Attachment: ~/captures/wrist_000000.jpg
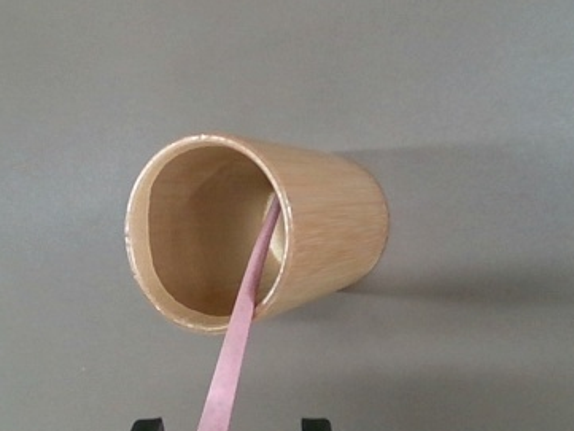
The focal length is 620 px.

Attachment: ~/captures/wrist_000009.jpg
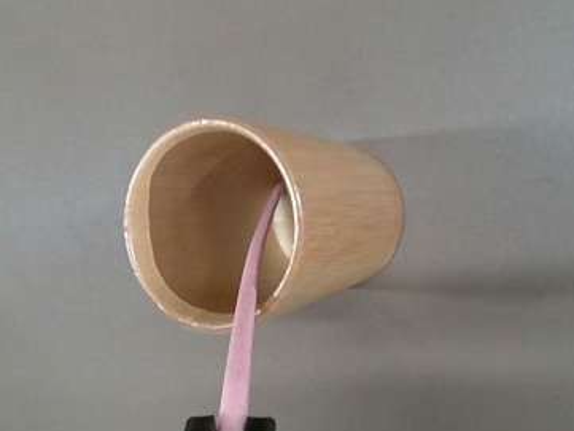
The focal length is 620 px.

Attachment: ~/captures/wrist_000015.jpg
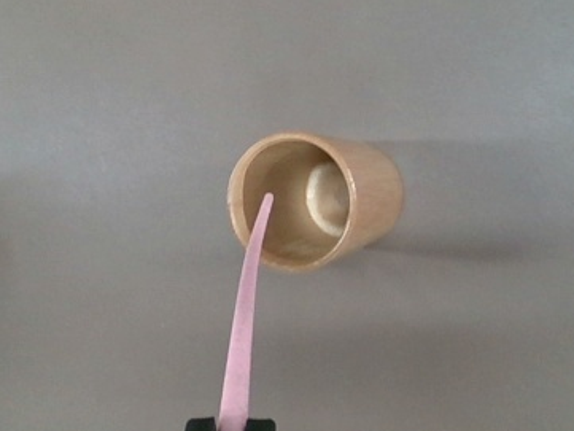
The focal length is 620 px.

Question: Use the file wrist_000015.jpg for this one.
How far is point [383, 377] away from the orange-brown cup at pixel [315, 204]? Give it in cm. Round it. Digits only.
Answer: 14

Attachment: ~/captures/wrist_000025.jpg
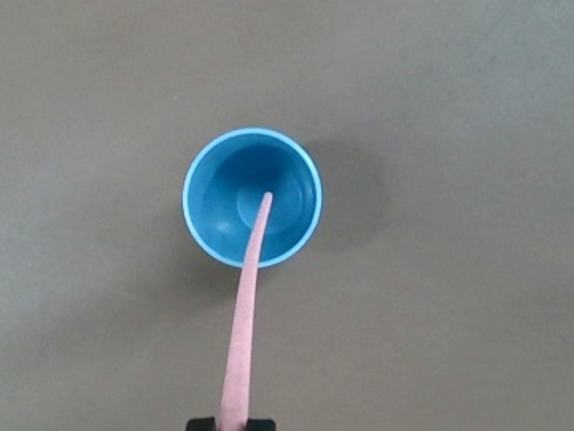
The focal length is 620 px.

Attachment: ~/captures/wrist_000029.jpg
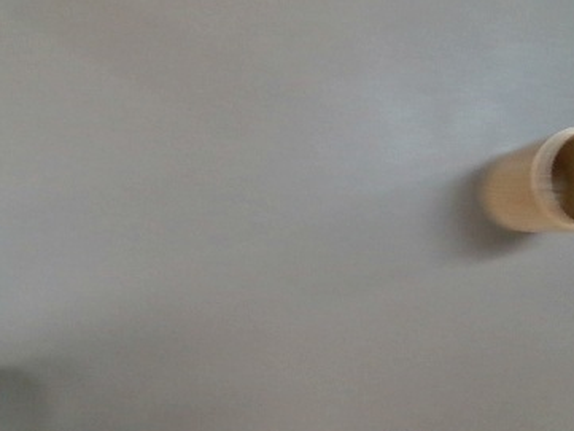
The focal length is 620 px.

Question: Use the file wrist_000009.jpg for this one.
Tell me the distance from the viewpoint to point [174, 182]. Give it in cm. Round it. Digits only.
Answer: 26

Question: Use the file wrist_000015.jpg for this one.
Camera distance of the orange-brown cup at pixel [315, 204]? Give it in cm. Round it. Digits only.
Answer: 47

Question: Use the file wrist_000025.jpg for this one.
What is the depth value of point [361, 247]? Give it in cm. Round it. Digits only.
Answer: 44

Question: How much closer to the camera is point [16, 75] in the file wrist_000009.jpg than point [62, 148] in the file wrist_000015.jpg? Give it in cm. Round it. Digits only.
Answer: 12

